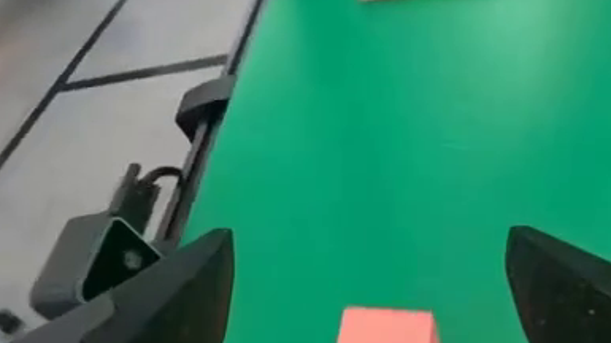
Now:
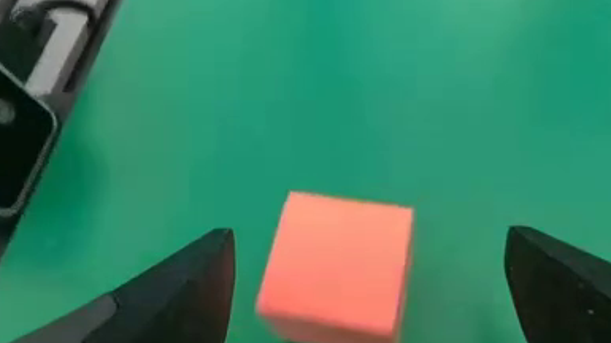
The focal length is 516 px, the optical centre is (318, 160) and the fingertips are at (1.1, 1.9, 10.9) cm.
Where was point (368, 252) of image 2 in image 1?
out of view
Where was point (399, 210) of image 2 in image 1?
[426, 313]
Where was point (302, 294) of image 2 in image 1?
out of view
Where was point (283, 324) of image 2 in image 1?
out of view
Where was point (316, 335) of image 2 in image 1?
out of view
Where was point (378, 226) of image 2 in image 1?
[411, 326]
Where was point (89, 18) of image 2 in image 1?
[179, 178]
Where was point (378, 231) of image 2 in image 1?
[411, 329]
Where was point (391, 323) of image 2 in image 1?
out of view
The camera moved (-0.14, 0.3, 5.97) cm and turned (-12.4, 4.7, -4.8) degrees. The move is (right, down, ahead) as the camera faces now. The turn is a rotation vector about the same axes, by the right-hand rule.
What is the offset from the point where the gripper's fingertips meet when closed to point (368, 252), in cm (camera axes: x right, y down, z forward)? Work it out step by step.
Match in image 1: out of view, so can't triangulate
Depth by eye ≈ 12.8 cm
Right of the camera = (x − centre x) × depth ÷ focal length = (368 − 318) × 12.8 ÷ 516 = 1.2 cm
Down from the camera = (y − centre y) × depth ÷ focal length = (252 − 160) × 12.8 ÷ 516 = 2.3 cm
From the fingertips = (right, down, depth) − fingertips = (1.2, 2.3, 12.8) − (1.1, 1.9, 10.9) = (0.1, 0.4, 1.9) cm
Between the fingers? no
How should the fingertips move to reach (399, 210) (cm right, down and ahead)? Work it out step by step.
Match in image 1: (426, 313)
Lens distortion: small
With the camera's turn undone = (426, 313) rotated by (12.4, -4.7, 4.8) degrees = (371, 202)
Parallax in x = 371 − 399 = -28 px
Pixels from centre = 371 − 318 = 53 px
Depth = (focal length × move right − pixels from centre × move ahead) ÷ parallax = (516 × (-0.14) − 53 × 5.97) ÷ (-28) = (-72.24 − 316.41) ÷ (-28) = -388.65 ÷ (-28) = 13.9 cm
Right of the camera = (x − centre x) × depth ÷ focal length = (399 − 318) × 13.9 ÷ 516 = 2.2 cm
Down from the camera = (y − centre y) × depth ÷ focal length = (210 − 160) × 13.9 ÷ 516 = 1.3 cm
From the fingertips = (right, down, depth) − fingertips = (2.2, 1.3, 13.9) − (1.1, 1.9, 10.9) = (1.1, -0.6, 3.0) cm
Between the fingers? no
